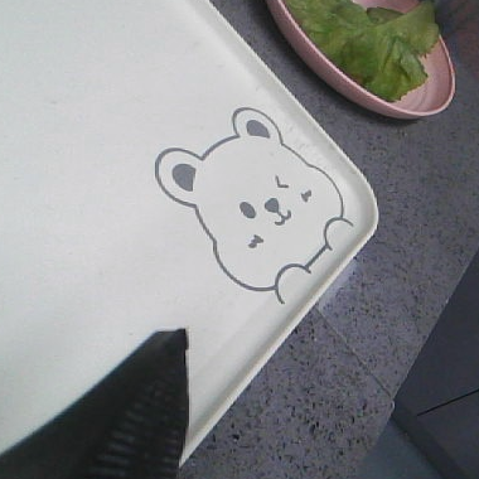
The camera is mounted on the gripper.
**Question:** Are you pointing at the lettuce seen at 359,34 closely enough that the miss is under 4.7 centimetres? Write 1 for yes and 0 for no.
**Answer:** 1

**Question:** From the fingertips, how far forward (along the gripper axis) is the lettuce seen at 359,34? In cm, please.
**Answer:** 39.4

